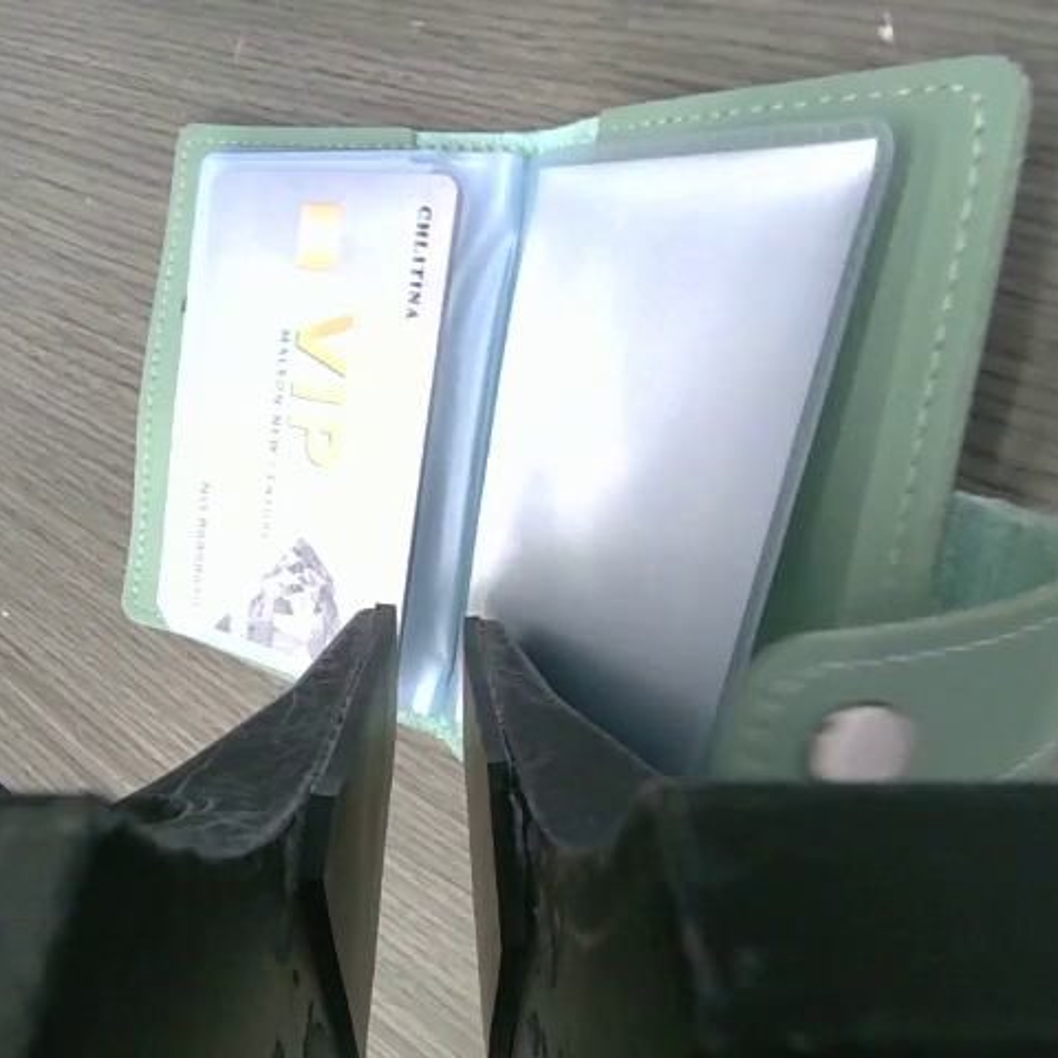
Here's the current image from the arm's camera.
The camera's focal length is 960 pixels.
1. Roughly how long would you say the credit card is? A rough figure will do.
9 centimeters
2. Of the card holder at column 931, row 600 and the credit card, which has the smaller depth?
the card holder
3. Using depth, how far is the credit card at column 320, row 236 from the card holder at column 931, row 600? A rough figure will do.
11 centimeters
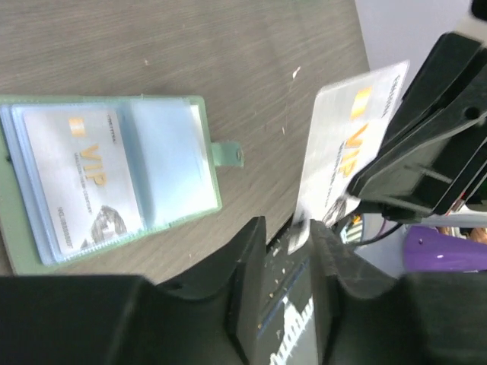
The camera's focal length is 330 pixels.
4. Roughly how long would you say the silver VIP card at column 74, row 133 is? A rough figure will do.
9 centimeters
